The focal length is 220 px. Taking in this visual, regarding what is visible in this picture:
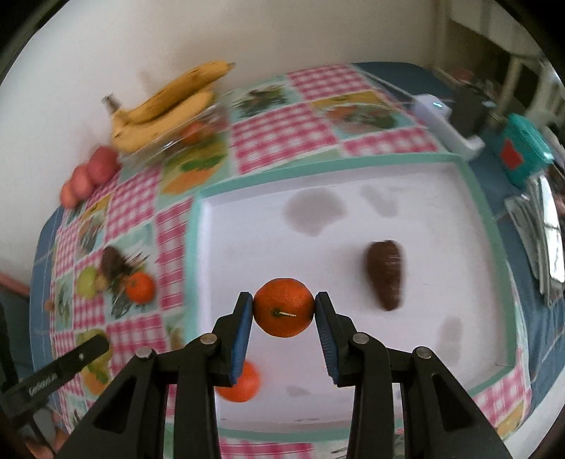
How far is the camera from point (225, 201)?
0.736 ft

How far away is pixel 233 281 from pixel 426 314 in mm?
181

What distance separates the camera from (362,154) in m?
0.218

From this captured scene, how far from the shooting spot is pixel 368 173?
203 mm

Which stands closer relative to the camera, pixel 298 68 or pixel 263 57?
pixel 263 57

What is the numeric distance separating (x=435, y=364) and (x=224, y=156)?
0.956 feet

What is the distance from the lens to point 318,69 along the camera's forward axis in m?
0.319

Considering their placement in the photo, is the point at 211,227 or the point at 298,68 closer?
the point at 211,227

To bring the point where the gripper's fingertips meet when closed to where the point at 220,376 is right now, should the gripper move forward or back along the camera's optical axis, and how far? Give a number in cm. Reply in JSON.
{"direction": "back", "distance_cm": 6.7}

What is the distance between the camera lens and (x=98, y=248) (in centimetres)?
26.6

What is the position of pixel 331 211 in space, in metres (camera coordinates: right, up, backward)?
(0.048, 0.030, -0.204)

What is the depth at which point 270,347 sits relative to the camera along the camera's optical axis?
0.171 m

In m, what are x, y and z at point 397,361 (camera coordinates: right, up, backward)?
(0.045, -0.046, -0.066)

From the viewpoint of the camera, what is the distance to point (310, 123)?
0.837ft

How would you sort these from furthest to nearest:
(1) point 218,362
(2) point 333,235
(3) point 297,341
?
(2) point 333,235 > (3) point 297,341 > (1) point 218,362

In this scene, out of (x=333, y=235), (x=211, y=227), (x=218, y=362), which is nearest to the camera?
(x=218, y=362)

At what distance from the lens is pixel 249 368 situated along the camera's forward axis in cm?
15.0

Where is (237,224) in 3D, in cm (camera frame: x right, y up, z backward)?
(-4.6, 1.9, -21.9)

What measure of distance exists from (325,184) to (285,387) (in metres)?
0.197

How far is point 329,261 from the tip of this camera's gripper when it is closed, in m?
0.074

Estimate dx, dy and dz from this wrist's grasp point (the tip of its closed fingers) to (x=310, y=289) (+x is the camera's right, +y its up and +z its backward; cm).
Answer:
(2.3, -0.4, -5.3)

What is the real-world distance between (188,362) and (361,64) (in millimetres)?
525

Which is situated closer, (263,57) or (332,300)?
(332,300)

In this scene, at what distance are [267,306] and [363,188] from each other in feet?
0.519

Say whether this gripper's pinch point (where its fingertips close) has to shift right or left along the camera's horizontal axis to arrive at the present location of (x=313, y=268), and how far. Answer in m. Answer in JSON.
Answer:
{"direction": "right", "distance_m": 0.027}

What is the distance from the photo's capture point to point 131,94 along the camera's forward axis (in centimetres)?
27.7

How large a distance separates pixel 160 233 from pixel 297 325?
0.711 feet
